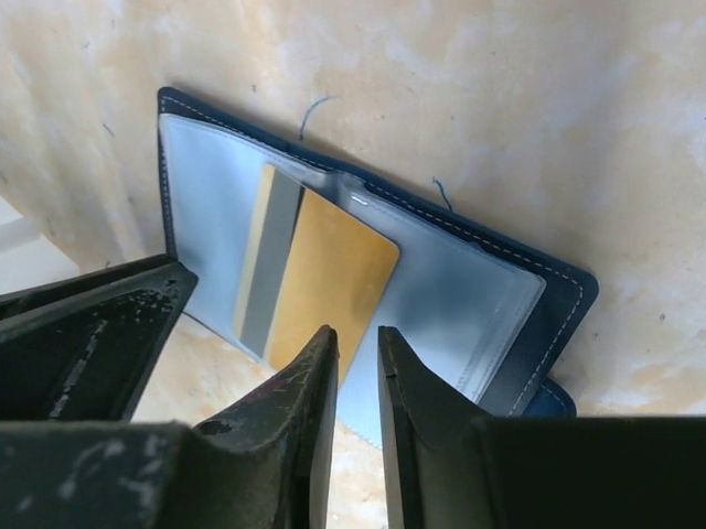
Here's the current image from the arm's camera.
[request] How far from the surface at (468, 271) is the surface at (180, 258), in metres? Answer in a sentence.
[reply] In the real scene, the surface at (180, 258) and the surface at (468, 271) are separated by 0.123 m, point to point.
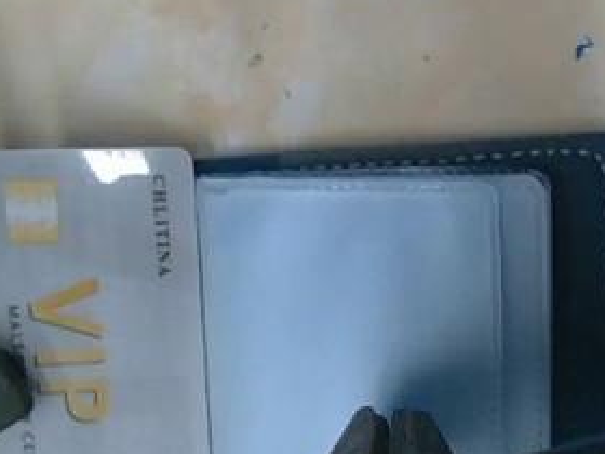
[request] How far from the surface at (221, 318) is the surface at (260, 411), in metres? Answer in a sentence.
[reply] In the real scene, the surface at (260, 411) and the surface at (221, 318) are separated by 0.018 m, point to point.
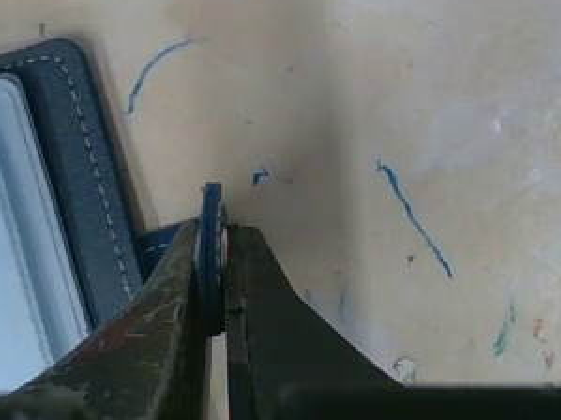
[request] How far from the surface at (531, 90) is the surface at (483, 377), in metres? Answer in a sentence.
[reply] In the real scene, the surface at (483, 377) and the surface at (531, 90) are separated by 0.053 m, point to point.
